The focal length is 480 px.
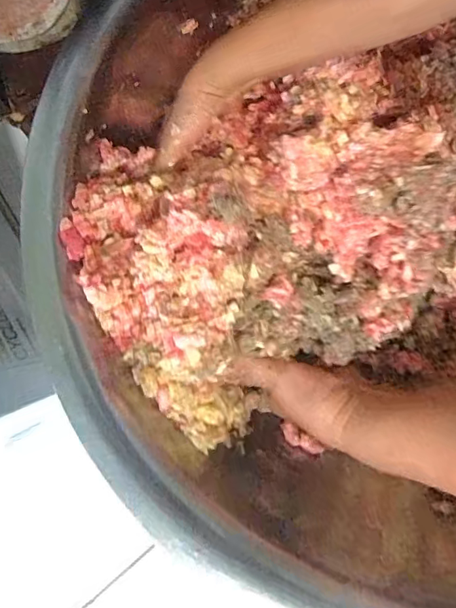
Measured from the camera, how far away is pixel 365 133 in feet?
1.064

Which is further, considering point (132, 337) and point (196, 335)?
point (132, 337)

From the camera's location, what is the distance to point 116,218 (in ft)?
1.256

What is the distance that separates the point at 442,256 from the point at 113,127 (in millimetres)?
348

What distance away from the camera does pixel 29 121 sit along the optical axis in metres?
0.519

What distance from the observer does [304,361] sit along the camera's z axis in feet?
1.373

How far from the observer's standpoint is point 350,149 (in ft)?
1.106

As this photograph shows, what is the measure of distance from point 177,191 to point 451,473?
0.242 meters

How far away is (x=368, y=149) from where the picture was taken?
328mm

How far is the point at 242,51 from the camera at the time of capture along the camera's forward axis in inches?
13.17

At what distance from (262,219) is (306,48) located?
132 millimetres

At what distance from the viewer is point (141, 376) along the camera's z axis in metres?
0.389

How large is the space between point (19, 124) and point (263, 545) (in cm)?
46.8

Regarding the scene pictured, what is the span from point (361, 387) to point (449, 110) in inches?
8.67

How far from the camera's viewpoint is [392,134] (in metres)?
0.320

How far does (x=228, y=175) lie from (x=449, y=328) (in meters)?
0.226

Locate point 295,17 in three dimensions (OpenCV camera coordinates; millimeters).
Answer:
(48, -208, 301)

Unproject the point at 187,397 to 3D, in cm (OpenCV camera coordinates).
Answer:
(-3.3, 5.5, 39.2)

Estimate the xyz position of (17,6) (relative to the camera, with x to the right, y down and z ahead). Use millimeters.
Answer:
(-237, -328, 443)
